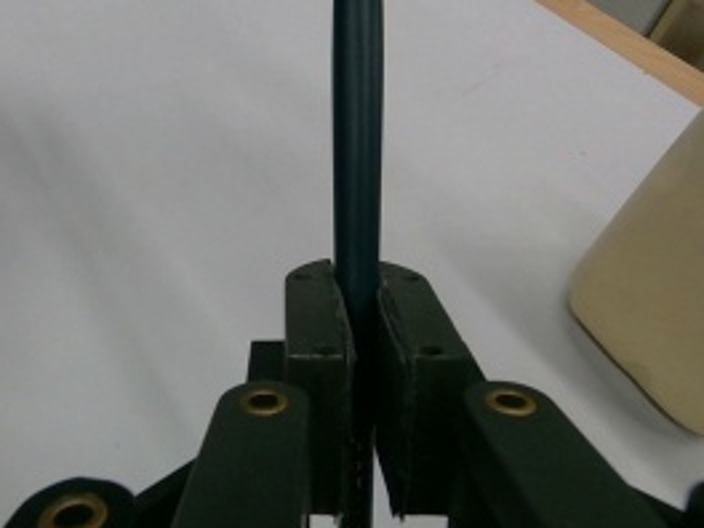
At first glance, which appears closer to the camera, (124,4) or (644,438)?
(644,438)

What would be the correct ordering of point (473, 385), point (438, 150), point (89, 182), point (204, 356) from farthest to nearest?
point (438, 150), point (89, 182), point (204, 356), point (473, 385)

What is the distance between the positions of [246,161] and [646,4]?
1.408 metres

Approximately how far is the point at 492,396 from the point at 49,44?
0.308 metres

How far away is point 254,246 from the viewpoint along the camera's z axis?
233 mm

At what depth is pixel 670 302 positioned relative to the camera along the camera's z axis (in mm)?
201

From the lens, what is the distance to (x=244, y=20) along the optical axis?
344 mm

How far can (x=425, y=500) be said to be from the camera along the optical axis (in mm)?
78

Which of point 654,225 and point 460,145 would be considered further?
point 460,145

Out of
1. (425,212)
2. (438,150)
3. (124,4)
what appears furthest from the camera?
(124,4)

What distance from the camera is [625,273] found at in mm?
213

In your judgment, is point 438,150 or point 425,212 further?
point 438,150

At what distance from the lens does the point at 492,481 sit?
0.062 m

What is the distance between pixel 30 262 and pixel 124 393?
66 mm

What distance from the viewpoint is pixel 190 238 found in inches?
9.00

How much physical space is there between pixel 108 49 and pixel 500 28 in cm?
25.3

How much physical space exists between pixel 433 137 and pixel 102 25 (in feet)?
0.629

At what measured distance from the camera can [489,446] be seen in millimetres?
63

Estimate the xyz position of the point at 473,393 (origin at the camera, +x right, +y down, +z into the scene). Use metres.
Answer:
(0.015, 0.016, 0.072)

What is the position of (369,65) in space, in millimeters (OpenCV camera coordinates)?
(2, -25, 74)

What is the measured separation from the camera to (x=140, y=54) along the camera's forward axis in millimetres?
300

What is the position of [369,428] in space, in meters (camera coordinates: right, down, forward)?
(0.002, 0.025, 0.087)

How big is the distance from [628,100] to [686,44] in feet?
4.576
